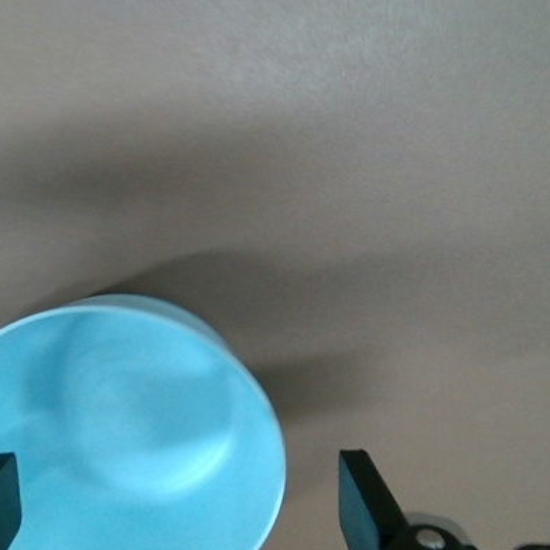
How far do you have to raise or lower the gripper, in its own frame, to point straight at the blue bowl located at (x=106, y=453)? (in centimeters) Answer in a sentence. The up/down move of the end effector in its own frame that lines it up with the blue bowl located at (x=106, y=453) is 2.6 centimeters down.
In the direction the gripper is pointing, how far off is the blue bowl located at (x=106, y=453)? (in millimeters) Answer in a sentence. Measured along the approach axis, the fingertips are short of the blue bowl located at (x=106, y=453) by 61 millimeters.
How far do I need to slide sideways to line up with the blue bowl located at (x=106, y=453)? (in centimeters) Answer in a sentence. The left/right gap between the gripper fingers and the blue bowl located at (x=106, y=453) measures 3.4 centimeters to the left.
